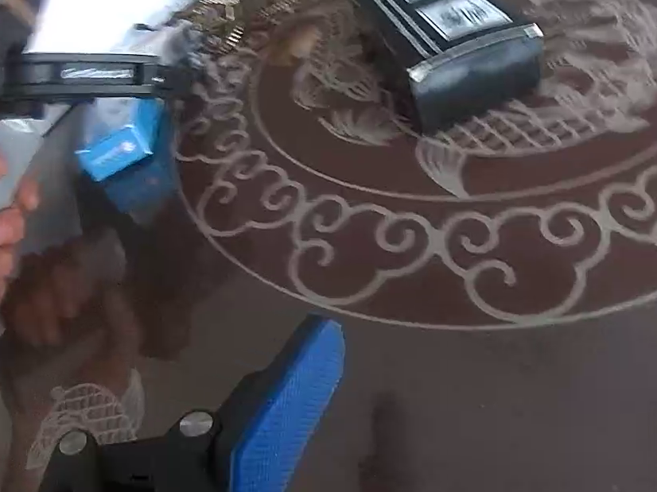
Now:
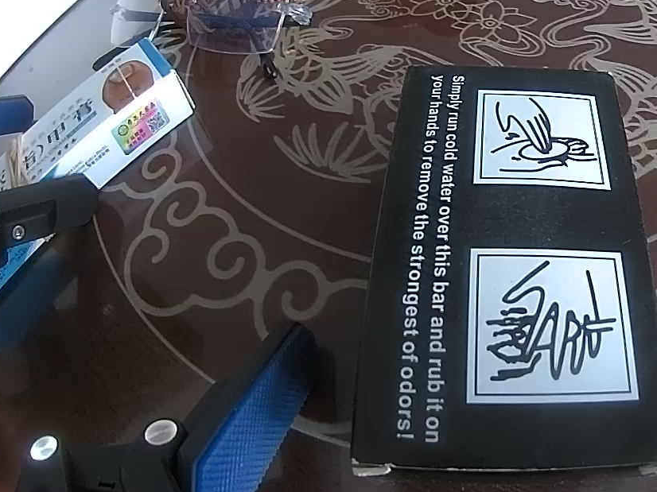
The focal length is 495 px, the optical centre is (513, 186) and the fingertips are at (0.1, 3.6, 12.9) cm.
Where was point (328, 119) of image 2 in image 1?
[361, 106]
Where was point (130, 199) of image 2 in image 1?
[205, 164]
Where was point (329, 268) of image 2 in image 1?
[351, 198]
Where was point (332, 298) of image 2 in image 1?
[351, 217]
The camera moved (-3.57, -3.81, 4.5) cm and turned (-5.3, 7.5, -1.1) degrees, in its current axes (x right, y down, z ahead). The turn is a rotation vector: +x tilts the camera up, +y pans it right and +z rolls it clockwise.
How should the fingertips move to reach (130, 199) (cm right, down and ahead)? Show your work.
In image 1: (205, 164)
Lens distortion: too large to triangulate
Depth by eye ≈ 14.5 cm
Right of the camera ≈ -14.4 cm
Down from the camera ≈ 0.5 cm
From the fingertips = (right, down, depth) - fingertips = (-14.4, 0.5, 14.5) - (0.1, 3.6, 12.9) = (-14.5, -3.1, 1.6) cm
Would the fingertips close on that exact spot? no
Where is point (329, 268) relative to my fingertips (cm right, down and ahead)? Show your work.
In image 1: (351, 198)
Lens distortion: small
Without the rotation = (351, 198) rotated by (5.3, -7.5, 1.1) degrees = (275, 148)
Disparity in y = 148 - 268 = -120 px
Pixels from centre = 148 - 186 = -38 px
Depth = (focal length × move down - pixels from centre × move ahead) / disparity = (495 × (-3.81) - (-38) × 4.5) / (-120) = (-1885.95 - (-171)) / (-120) = -1714.95 / (-120) = 14.3 cm
Right of the camera ≈ -5.6 cm
Down from the camera ≈ 2.5 cm
From the fingertips = (right, down, depth) - fingertips = (-5.6, 2.5, 14.3) - (0.1, 3.6, 12.9) = (-5.7, -1.1, 1.4) cm
Would the fingertips close on that exact spot? no
